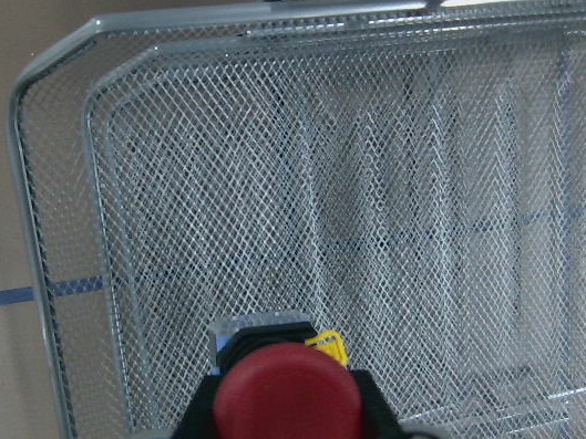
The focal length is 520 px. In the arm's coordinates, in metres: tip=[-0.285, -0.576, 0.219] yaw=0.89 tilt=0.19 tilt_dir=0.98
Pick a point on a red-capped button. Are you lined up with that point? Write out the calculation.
Red-capped button: at (287, 409)
Where the gripper would land: (282, 401)
Error right in the picture: about -0.005 m
Error up in the picture: about 0.010 m
Picture right, in the arm's axes = (cos(yaw), sin(yaw)) = (cos(0.89), sin(0.89)) = (0.629, 0.777)
Picture up, in the arm's axes = (-sin(yaw), cos(yaw)) = (-0.777, 0.629)
Move = error right * picture right + error up * picture up = -0.005 * (0.629, 0.777) + 0.010 * (-0.777, 0.629) = (-0.011, 0.002) m
Target = tip + move = (-0.285, -0.576) + (-0.011, 0.002) = (-0.296, -0.574) m
Length of the move = sqrt((-0.011)^2 + 0.002^2) = 0.011 m
Lined up (within 0.02 m)? 0.011 < 0.02, so yes
